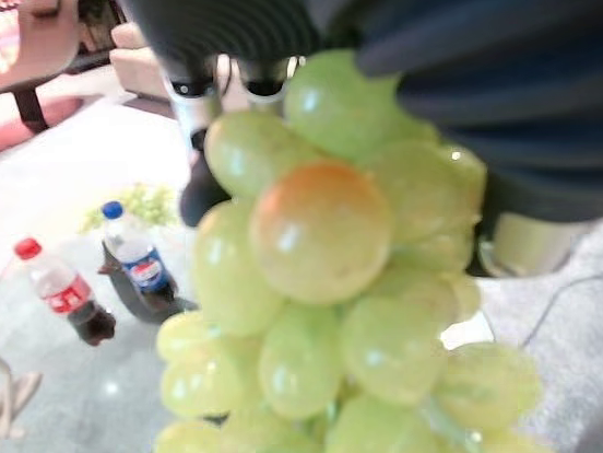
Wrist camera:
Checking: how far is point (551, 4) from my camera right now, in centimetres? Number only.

4.3

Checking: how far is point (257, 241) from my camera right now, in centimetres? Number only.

7.0

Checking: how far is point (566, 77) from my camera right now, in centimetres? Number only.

4.6

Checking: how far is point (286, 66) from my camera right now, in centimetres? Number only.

10.6

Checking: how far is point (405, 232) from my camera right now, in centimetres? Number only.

7.5

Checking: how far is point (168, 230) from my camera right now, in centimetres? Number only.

81.8

